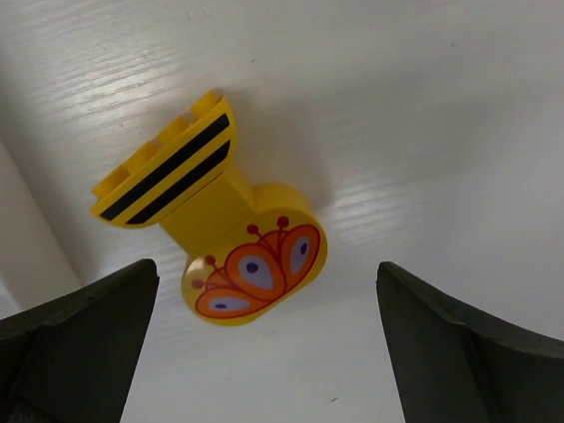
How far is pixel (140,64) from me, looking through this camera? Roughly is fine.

152 millimeters, roughly.

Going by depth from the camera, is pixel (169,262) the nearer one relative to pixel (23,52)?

no

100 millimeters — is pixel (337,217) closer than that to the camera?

no

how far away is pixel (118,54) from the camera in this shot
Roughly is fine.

About 150 millimeters from the camera.

